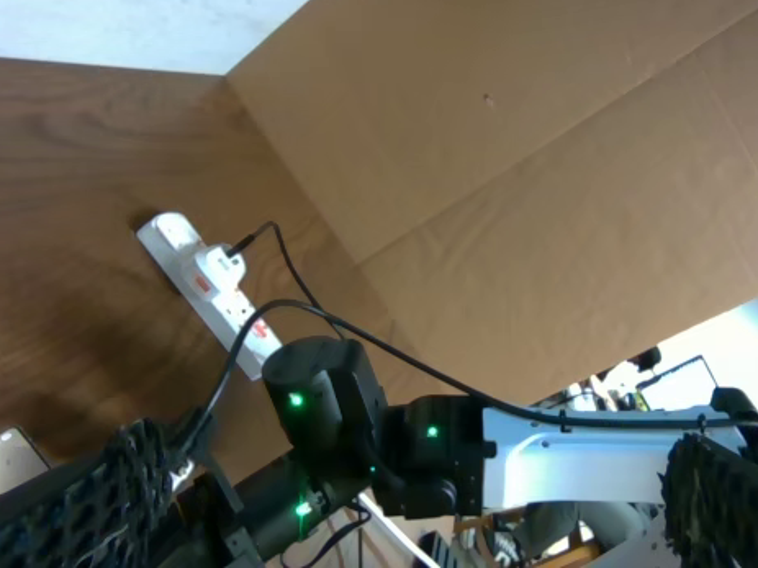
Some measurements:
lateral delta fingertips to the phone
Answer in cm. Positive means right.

-24.5

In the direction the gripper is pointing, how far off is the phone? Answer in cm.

16.0

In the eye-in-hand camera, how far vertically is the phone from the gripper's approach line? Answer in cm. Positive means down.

+16.6

